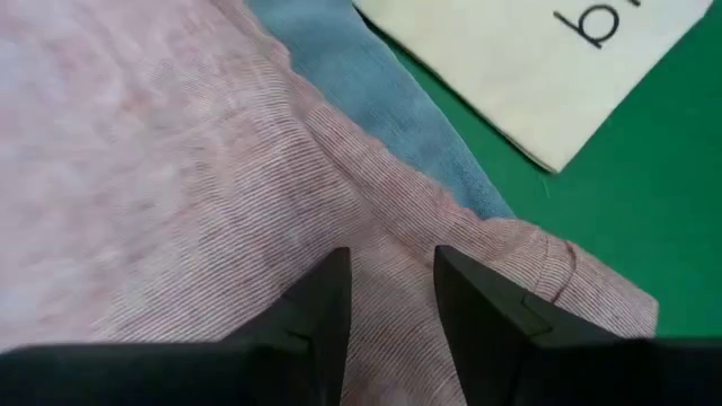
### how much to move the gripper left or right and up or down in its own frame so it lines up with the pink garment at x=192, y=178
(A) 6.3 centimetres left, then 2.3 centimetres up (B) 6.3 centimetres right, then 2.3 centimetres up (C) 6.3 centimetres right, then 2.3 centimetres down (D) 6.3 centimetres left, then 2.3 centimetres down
(A) 6.3 centimetres left, then 2.3 centimetres up

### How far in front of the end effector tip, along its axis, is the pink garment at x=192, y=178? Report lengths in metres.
0.013 metres

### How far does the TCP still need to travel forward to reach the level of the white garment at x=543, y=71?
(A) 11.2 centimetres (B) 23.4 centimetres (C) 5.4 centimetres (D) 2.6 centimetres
(A) 11.2 centimetres

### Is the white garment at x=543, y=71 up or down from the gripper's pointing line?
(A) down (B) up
(B) up

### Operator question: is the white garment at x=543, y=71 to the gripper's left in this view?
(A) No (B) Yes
(A) No

